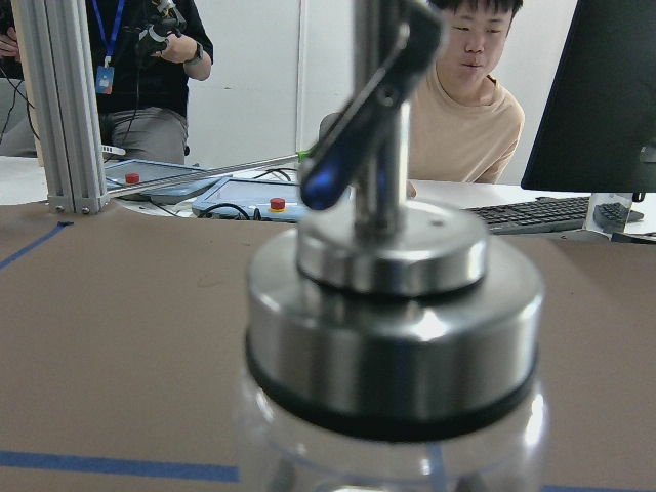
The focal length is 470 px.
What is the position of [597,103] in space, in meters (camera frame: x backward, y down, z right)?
(-0.661, -0.198, 0.374)

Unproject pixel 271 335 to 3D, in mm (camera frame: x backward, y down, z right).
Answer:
(-186, 36, -23)

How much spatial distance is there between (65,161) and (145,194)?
0.394 metres

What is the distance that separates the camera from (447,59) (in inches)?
46.33

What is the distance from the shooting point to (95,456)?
0.263 metres

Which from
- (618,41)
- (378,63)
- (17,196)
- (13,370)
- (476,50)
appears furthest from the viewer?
(476,50)

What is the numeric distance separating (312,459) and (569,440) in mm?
182

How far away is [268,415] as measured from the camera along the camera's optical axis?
0.228 metres

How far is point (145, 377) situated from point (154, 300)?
0.110 meters

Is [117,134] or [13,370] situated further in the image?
[117,134]

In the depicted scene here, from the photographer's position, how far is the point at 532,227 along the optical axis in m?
0.923

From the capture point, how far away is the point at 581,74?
25.13 inches

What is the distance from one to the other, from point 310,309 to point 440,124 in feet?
3.868

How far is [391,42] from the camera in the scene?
157 mm

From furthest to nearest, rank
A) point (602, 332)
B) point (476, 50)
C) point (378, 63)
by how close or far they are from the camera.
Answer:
point (476, 50) → point (602, 332) → point (378, 63)

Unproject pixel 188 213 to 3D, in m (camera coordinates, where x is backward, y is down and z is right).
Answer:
(-0.915, -0.059, -0.273)

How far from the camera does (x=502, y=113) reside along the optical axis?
1.259 meters

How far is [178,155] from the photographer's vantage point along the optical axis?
1.532 metres

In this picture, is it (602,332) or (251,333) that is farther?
(602,332)

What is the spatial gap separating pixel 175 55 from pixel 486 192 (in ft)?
3.321

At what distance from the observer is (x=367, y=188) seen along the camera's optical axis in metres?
0.186

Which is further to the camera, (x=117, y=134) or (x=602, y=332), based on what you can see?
(x=117, y=134)

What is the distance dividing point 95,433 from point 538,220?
2.930ft
